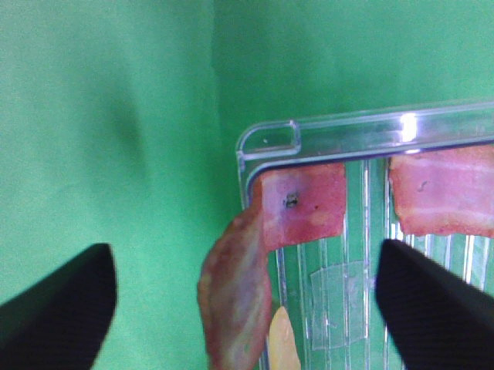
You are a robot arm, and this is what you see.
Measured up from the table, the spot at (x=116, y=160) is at 0 millimetres.
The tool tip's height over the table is 66 millimetres.
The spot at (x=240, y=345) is 85 millimetres above the table.
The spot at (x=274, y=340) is 15 millimetres above the table.
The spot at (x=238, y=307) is 83 millimetres above the table.
